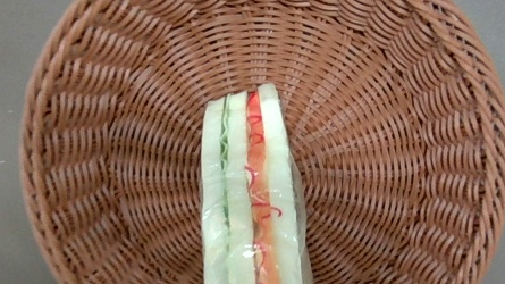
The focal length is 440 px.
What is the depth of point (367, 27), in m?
0.27
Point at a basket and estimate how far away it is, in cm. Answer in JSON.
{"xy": [226, 5], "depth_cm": 27.9}
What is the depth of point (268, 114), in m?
0.25
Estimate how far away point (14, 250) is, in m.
0.34
